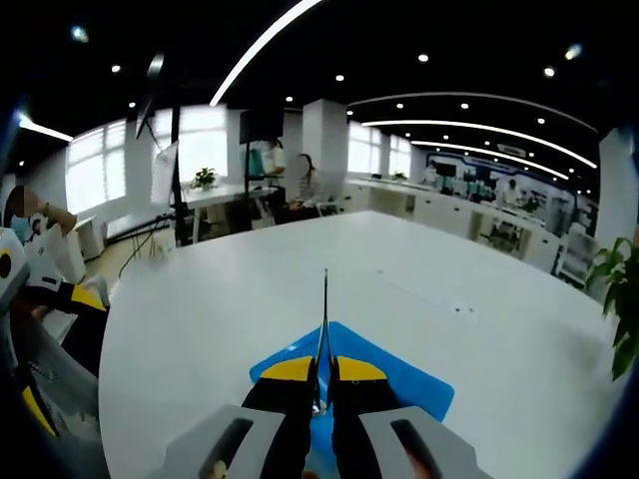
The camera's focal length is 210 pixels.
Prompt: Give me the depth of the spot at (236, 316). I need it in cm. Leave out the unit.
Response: 31.7

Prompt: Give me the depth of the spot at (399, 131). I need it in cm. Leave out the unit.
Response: 486.2

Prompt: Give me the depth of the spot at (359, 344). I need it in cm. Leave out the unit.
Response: 21.9

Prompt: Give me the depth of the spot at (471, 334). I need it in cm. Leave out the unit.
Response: 27.1

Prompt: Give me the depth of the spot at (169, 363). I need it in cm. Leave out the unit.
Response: 20.6

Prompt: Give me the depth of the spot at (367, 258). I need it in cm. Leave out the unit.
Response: 54.1

